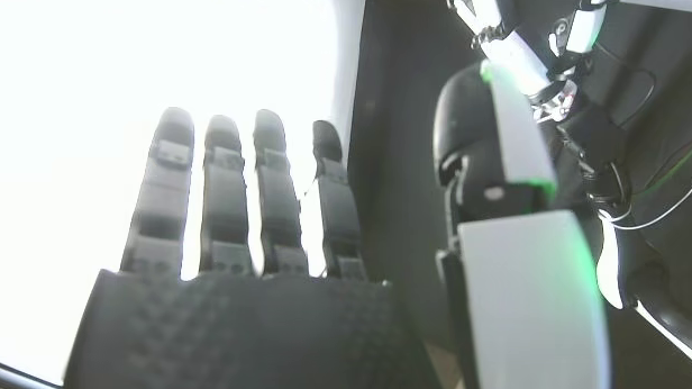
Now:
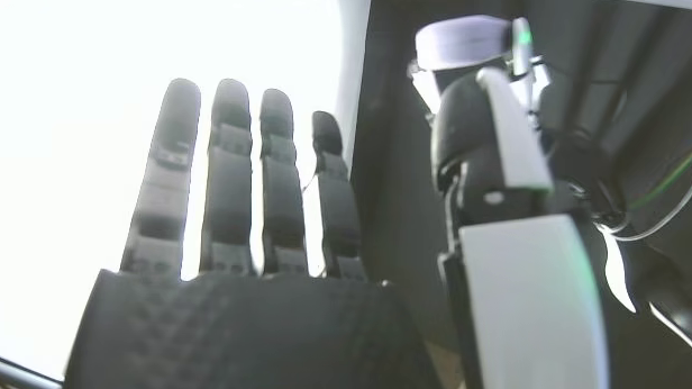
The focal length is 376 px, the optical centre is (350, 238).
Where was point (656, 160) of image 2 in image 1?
[650, 159]
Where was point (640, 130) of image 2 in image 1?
[634, 130]
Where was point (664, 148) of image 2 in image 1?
[658, 148]
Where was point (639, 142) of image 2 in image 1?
[633, 141]
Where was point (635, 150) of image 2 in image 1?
[629, 149]
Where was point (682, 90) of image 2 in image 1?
[675, 90]
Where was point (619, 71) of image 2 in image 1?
[613, 71]
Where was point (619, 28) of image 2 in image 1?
[612, 29]
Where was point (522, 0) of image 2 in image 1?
[516, 1]
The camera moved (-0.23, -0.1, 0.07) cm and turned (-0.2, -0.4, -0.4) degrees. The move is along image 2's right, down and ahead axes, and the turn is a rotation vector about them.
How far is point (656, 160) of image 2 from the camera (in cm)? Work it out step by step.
Same point in image 1: (650, 159)
Lens distortion: too large to triangulate
Estimated depth: about 87.1 cm
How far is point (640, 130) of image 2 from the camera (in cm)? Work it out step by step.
Same point in image 1: (634, 130)
Lens distortion: too large to triangulate
Estimated depth: about 85.6 cm
